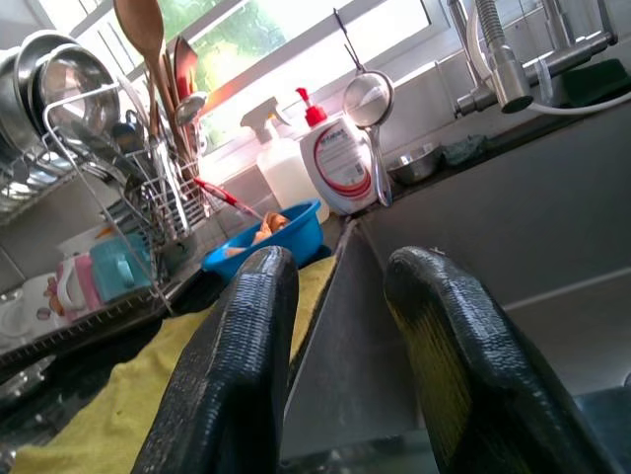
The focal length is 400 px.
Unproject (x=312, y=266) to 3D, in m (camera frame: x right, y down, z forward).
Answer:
(-0.006, 0.034, 0.440)

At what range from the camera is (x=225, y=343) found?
0.203 feet

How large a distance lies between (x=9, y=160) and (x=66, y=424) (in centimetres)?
36.1

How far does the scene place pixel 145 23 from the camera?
0.511 metres

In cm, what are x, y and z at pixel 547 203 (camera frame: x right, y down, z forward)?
(30.0, -4.1, 50.8)

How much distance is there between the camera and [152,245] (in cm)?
53.3

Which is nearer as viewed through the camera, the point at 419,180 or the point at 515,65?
the point at 515,65

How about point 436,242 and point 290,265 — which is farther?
point 436,242

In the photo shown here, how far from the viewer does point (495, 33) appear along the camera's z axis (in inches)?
12.25

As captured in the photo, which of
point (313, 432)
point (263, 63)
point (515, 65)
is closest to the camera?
point (313, 432)

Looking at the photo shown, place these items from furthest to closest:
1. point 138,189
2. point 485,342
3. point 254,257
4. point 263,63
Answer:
point 263,63, point 138,189, point 254,257, point 485,342

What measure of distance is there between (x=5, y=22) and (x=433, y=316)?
91.1 cm

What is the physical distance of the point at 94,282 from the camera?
542 millimetres

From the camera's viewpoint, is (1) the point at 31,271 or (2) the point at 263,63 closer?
(2) the point at 263,63

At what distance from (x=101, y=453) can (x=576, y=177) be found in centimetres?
57.1

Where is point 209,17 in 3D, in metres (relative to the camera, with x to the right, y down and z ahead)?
(-0.166, -0.337, 0.605)

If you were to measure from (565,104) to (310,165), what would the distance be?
345 millimetres

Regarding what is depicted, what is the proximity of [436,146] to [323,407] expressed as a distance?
40.5 cm

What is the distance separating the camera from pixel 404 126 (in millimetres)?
575

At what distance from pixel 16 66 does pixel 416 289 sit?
605 millimetres

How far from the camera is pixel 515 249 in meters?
0.539

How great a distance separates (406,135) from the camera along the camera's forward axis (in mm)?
578

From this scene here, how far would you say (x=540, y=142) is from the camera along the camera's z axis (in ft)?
1.588
